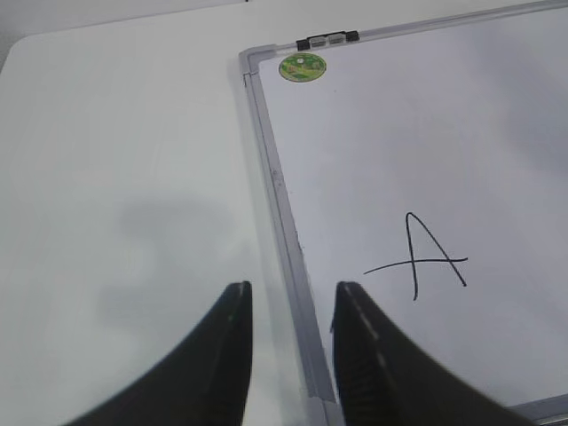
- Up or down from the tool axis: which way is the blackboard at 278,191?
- down
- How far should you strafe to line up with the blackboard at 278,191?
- left by 0.9cm
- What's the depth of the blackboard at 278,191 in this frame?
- 38.6cm
